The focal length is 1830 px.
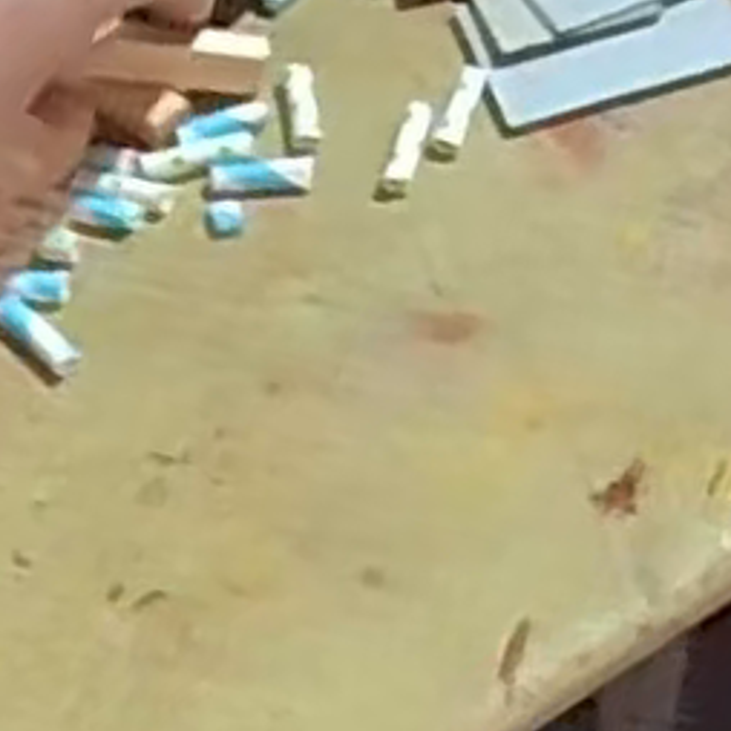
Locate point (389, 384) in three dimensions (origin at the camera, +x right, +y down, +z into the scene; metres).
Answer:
(0.005, 0.004, 0.380)

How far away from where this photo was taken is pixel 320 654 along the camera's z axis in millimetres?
345

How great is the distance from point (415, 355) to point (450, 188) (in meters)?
0.04

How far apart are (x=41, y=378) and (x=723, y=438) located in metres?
0.14

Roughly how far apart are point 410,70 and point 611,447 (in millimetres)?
109

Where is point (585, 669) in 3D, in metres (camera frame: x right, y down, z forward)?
(0.040, 0.055, 0.342)

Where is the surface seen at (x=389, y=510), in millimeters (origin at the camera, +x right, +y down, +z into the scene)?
(5, 28, 363)

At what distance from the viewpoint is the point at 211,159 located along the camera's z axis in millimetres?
411

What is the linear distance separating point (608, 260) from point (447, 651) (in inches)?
3.83

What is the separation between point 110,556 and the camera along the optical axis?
36.0cm

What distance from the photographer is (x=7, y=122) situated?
13.47 inches

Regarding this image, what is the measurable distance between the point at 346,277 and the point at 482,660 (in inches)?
3.65

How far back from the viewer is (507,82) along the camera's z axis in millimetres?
418

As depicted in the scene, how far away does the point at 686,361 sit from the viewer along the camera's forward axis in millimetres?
376

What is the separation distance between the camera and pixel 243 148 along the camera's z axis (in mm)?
412

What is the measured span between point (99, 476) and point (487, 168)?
4.38 inches

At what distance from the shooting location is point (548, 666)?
34.2cm

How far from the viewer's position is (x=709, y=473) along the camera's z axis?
360 millimetres
